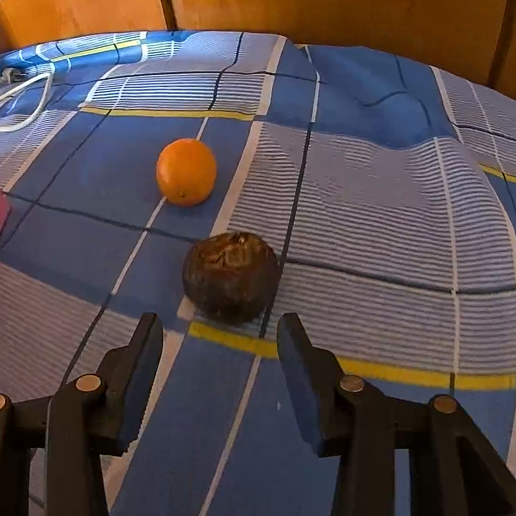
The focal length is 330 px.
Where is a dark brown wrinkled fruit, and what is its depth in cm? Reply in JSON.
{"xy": [230, 274], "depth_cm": 13.8}
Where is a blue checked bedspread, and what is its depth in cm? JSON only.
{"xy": [460, 247], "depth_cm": 14.6}
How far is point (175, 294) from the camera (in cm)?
15.7
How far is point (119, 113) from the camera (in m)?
0.26
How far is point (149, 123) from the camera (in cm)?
24.8
